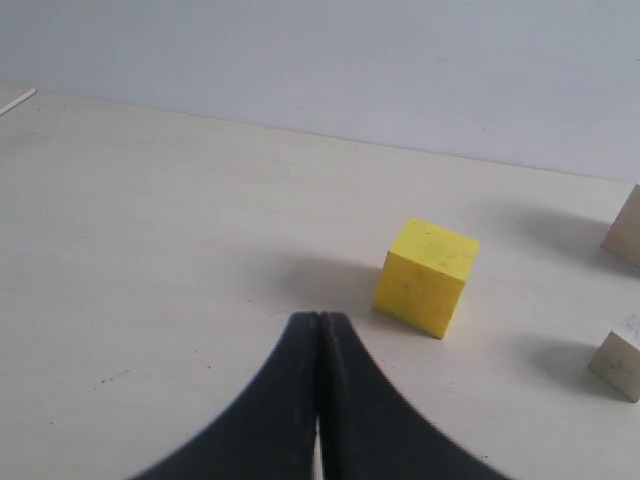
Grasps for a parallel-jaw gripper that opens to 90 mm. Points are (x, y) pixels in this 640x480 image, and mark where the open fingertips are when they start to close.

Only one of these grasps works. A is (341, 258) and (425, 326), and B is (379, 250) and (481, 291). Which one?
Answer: B

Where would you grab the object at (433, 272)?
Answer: [[379, 257], [475, 296]]

